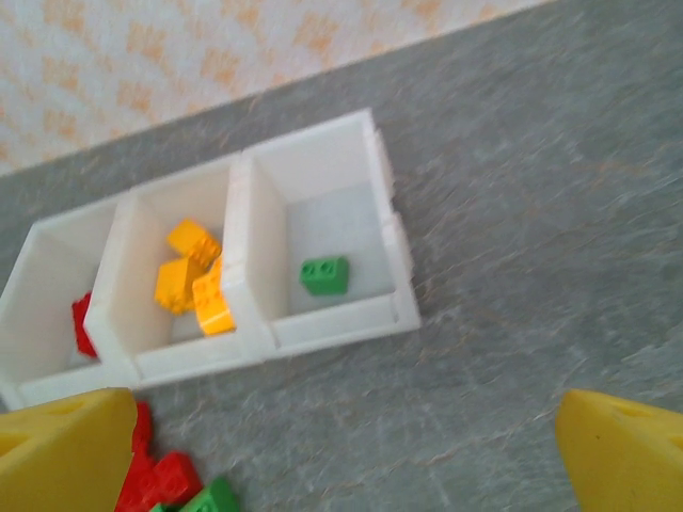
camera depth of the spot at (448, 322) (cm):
31
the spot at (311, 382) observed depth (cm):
32
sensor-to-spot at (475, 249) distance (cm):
34
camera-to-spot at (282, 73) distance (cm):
57
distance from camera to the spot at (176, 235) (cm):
41
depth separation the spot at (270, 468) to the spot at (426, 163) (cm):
11
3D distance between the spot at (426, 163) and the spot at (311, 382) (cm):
23
